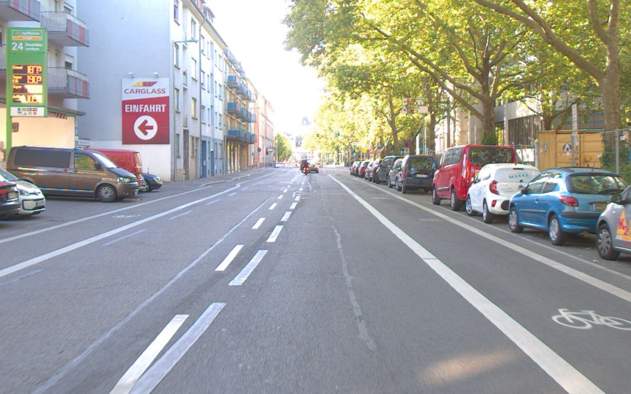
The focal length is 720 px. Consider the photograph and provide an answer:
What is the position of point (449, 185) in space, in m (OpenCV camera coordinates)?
(4.42, -0.36, 23.80)

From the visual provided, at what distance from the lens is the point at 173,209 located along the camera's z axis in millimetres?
20980

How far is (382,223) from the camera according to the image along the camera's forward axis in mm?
16270

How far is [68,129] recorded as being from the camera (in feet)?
142

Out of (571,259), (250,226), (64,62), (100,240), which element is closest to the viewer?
(571,259)

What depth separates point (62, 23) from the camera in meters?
37.8

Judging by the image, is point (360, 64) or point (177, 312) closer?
point (177, 312)

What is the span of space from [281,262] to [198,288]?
231cm

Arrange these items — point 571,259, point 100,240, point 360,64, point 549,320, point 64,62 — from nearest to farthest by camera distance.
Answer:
point 549,320 < point 571,259 < point 100,240 < point 64,62 < point 360,64

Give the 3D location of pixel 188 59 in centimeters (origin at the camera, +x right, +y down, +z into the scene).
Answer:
(-928, -959, 5285)

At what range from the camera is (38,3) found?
33.3m

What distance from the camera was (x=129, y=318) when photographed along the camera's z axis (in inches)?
275

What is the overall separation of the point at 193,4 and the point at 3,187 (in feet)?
128

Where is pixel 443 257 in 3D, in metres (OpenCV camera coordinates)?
(1.95, 0.88, 11.11)

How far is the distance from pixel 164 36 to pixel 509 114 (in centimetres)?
4478

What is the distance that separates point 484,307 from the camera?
292 inches

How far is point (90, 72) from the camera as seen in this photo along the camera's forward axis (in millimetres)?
46017

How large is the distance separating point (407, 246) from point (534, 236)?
3.27 meters

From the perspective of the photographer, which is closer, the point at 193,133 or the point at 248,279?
the point at 248,279

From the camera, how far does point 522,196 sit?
15838 millimetres

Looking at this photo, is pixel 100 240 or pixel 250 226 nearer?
pixel 100 240

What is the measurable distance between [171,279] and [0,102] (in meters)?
29.5

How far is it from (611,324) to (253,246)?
6.67m
